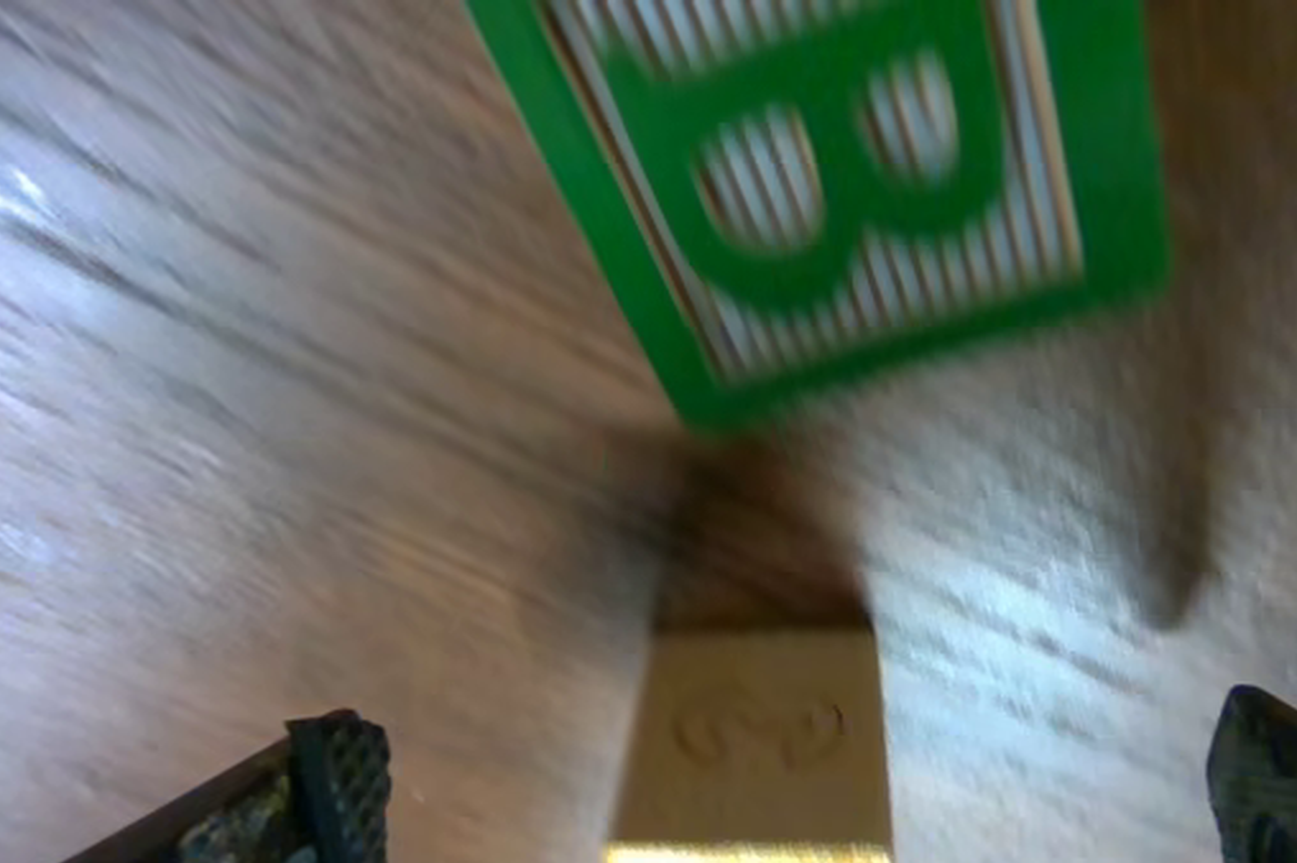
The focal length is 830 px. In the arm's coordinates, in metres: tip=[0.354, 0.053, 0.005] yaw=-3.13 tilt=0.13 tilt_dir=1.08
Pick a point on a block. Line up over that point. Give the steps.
Block: at (751, 828)
Where the gripper would land: (765, 755)
Offset right in the image ≈ -0.001 m
Offset up in the image ≈ 0.006 m (measured in the arm's xy plane; from this camera angle, the point appears below the landing spot)
Image right, in the arm's axes = (cos(yaw), sin(yaw)) = (cos(-3.13), sin(-3.13)) = (-1.000, -0.012)
Image up, in the arm's axes = (-sin(yaw), cos(yaw)) = (0.012, -1.000)
Move = offset right × image right + offset up × image up = -0.001 × (-1.000, -0.012) + 0.006 × (0.012, -1.000) = (0.001, -0.006) m
Goal = tip + move = (0.354, 0.053) + (0.001, -0.006) = (0.355, 0.047) m
Distance to move = √(0.001² + (-0.006)²) = 0.006 m
Lined up before the move (within 0.02 m)? 0.006 < 0.02, so yes
